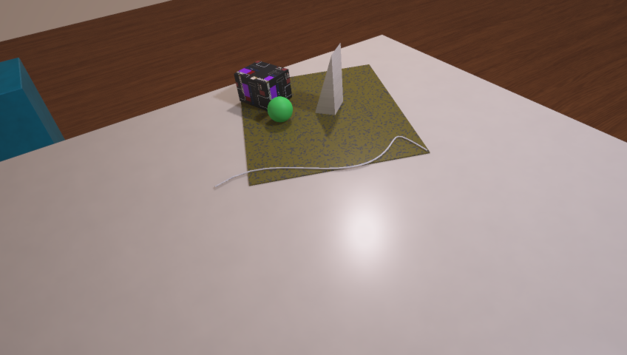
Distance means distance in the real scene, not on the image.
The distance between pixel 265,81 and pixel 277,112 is 9 centimeters.
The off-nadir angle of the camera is 51 degrees.
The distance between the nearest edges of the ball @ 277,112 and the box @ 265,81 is 2 centimeters.
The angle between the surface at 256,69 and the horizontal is 0 degrees.
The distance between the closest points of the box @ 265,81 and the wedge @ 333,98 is 8 centimeters.
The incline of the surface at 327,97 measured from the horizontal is 90 degrees.
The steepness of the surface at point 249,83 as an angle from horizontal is 90 degrees.
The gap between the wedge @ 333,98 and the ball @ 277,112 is 6 centimeters.
